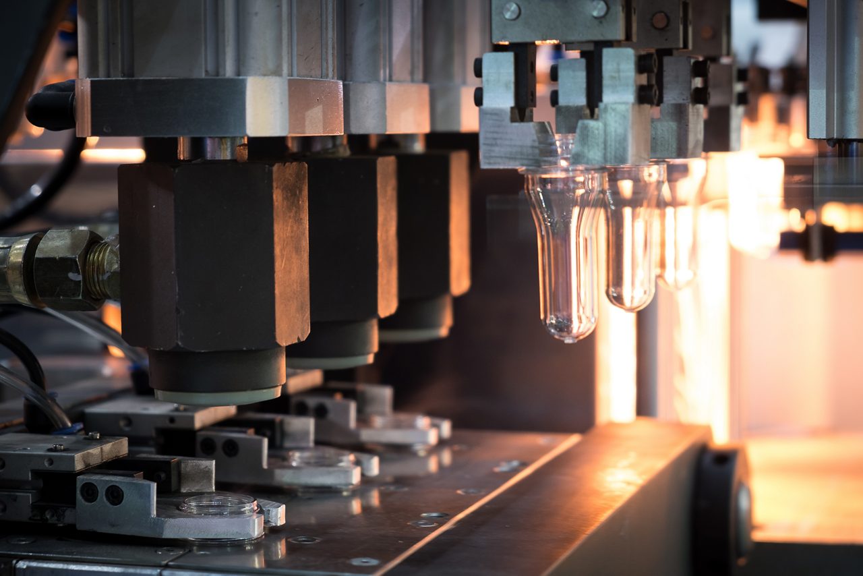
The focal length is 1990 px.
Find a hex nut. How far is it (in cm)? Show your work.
Pixel: (65, 268)
Opposite edges: (64, 309), (65, 228)
Apparent size = sqrt((65 - 64)^2 + (309 - 228)^2) = 81 px
True size: about 4.2 cm
Distance from the camera = focal length * true size / apparent size = 1990 * 4.2 / 81 = 103.2 cm
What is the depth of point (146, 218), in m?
1.004
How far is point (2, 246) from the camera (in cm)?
104.6
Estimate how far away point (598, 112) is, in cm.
97.9
